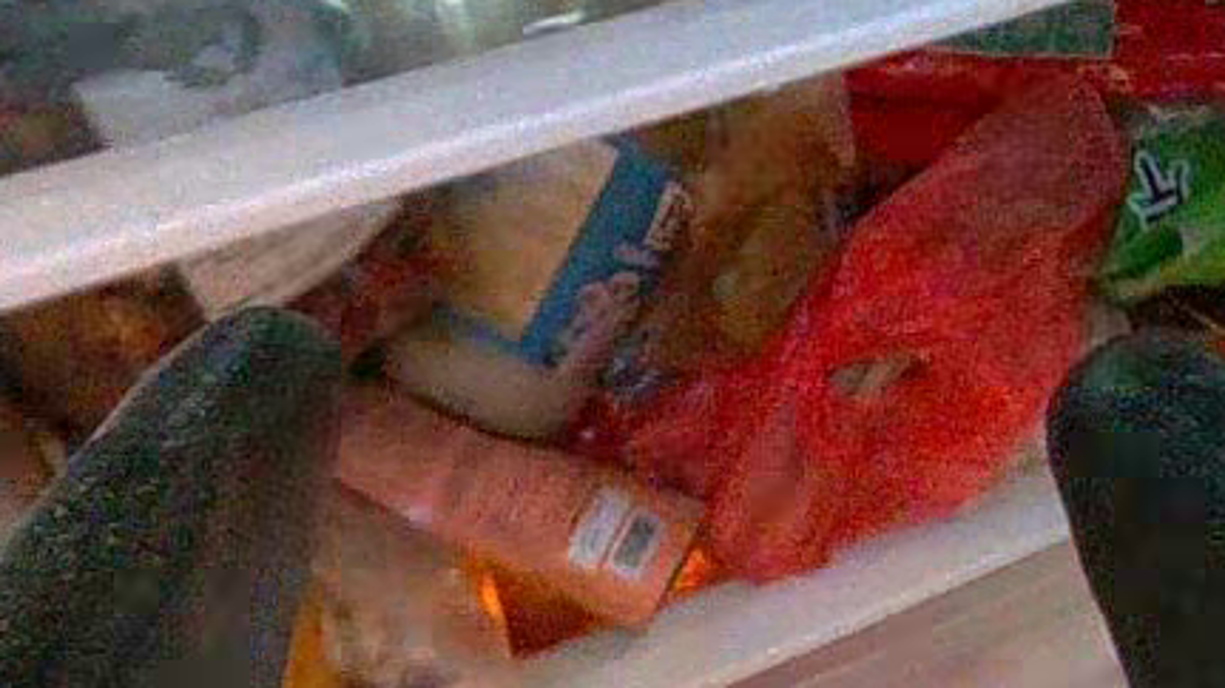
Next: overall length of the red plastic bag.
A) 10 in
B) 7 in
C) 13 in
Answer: B) 7 in
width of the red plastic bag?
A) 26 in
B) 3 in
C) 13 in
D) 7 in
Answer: B) 3 in
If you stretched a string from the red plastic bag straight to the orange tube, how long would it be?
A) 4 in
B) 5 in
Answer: B) 5 in
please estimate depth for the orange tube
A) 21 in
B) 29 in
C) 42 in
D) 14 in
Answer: D) 14 in
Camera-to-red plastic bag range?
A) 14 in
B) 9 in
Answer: A) 14 in
